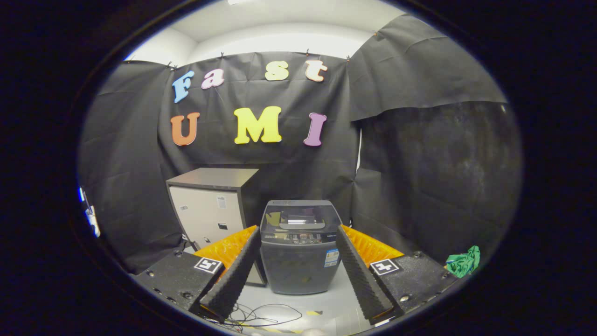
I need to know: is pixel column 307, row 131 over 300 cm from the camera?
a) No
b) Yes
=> a)
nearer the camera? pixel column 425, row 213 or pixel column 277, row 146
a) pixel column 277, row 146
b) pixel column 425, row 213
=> b)
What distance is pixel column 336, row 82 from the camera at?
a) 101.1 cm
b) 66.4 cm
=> a)
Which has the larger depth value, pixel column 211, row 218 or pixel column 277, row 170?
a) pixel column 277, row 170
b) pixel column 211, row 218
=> a)
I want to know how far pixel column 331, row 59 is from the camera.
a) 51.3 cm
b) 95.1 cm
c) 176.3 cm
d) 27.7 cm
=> b)
